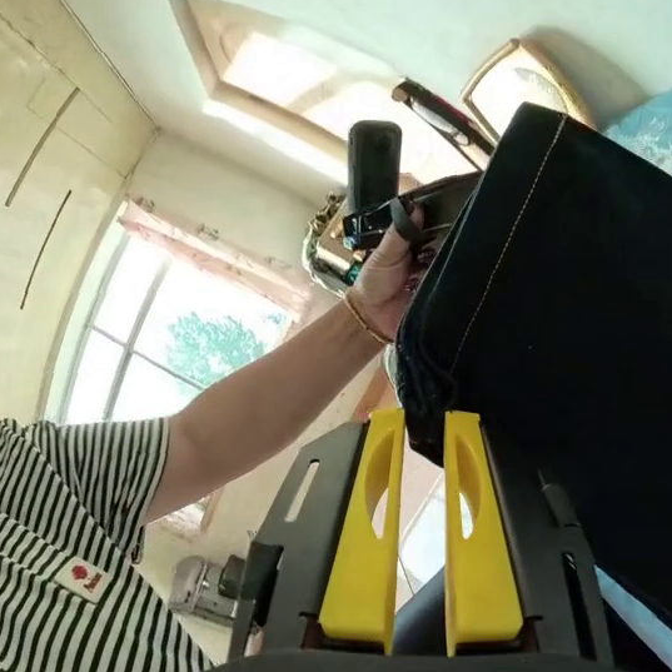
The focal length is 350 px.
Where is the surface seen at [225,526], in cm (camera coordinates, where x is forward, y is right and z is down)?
(458.6, -173.5, 261.4)

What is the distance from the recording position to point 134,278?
4675 millimetres

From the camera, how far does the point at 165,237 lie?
4371 mm

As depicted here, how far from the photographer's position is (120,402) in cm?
490.4

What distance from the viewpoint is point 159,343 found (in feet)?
15.66

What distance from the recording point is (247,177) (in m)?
4.20

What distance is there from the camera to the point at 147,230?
171.77 inches

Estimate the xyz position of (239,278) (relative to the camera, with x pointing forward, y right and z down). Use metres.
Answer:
(4.364, -1.178, -0.721)

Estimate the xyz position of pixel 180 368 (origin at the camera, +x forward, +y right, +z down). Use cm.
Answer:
(480.2, -217.3, 35.6)

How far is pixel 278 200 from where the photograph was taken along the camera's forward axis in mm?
4220

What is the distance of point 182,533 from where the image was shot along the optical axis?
442.3cm

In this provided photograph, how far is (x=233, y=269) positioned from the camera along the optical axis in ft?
14.29
